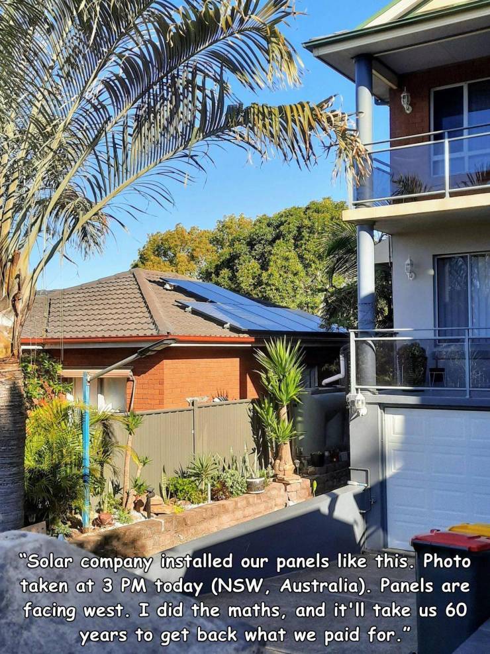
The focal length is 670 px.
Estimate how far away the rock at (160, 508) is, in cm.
1101.6
